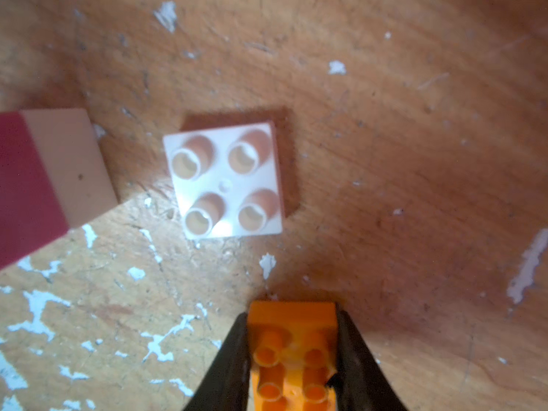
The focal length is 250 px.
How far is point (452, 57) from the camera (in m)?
0.07
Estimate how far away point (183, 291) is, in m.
0.10
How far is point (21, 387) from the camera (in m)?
0.12
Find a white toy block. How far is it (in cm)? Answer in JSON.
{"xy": [223, 163], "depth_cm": 7.3}
